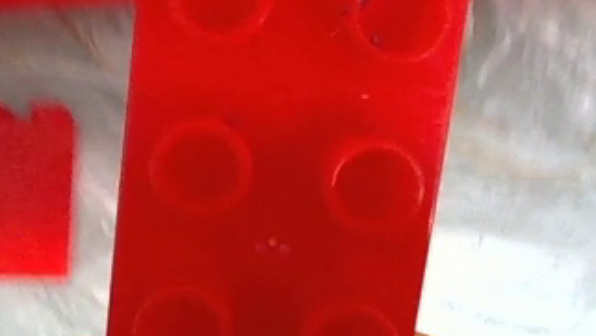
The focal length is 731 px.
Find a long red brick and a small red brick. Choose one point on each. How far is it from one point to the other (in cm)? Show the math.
Long red brick: pixel (277, 234), depth ~ 7.4 cm
Small red brick: pixel (6, 192), depth ~ 17.3 cm
Difference across the image ~ 5.8 cm
Depth difference = 17.3 - 7.4 = 9.9 cm
Total distance = sqrt(difference across the image**2 + depth difference**2) = sqrt(5.8**2 + 9.9**2) = 11.5 cm
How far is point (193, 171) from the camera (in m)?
0.073
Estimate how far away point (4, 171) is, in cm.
17.3
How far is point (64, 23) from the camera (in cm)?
21.0
